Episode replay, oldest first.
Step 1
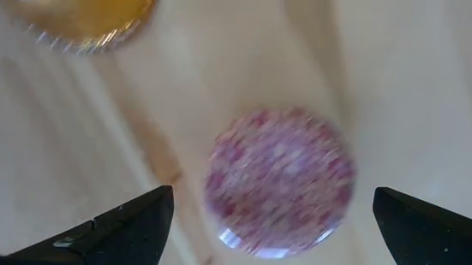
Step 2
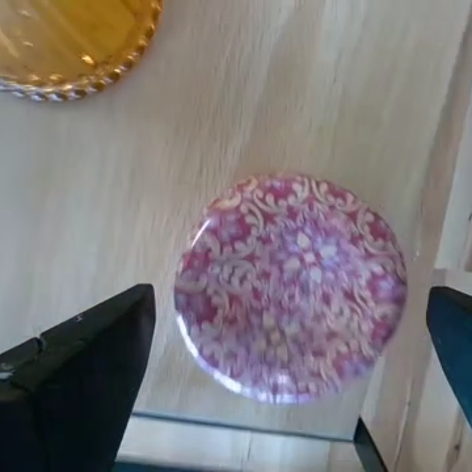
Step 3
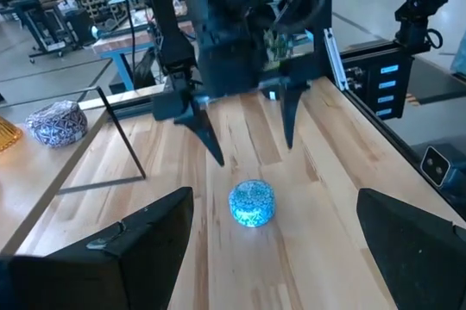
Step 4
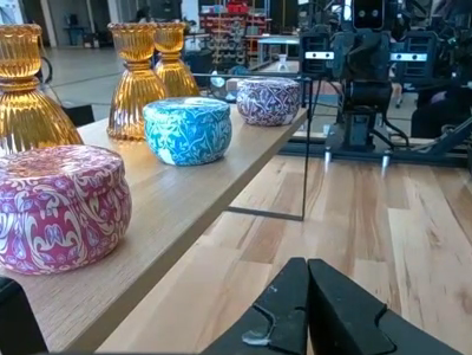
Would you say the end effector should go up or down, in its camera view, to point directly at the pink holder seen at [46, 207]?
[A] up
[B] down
A
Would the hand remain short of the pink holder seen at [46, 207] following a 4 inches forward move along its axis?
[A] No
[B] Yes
A
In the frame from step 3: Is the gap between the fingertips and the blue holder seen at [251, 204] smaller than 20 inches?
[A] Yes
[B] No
A
